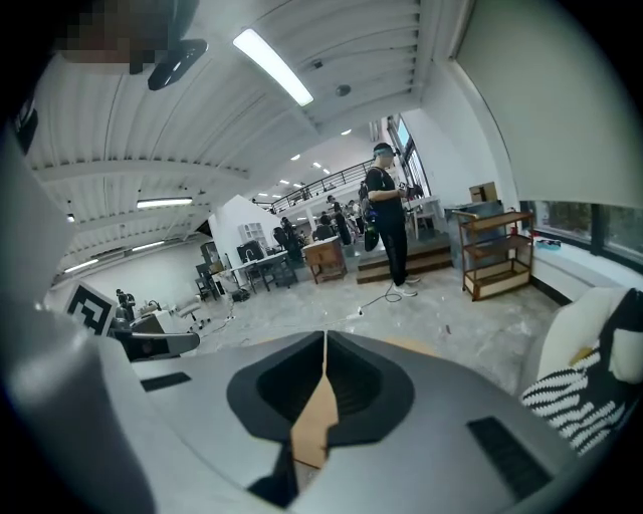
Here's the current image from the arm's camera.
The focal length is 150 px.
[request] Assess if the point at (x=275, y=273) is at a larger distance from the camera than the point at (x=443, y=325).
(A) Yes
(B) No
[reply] (A)
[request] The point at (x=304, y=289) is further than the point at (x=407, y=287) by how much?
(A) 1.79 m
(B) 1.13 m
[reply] (B)
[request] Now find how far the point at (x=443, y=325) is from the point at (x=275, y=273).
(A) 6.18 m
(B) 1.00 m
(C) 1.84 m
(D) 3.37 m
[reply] (D)
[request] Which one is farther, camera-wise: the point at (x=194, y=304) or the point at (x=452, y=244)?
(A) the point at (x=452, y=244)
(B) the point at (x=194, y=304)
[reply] (B)
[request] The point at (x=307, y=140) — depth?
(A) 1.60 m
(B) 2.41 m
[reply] (B)
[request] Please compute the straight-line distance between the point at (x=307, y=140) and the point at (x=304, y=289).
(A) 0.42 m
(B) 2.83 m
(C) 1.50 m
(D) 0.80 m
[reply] (B)
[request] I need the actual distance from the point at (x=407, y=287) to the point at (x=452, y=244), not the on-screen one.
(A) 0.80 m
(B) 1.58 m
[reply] (A)
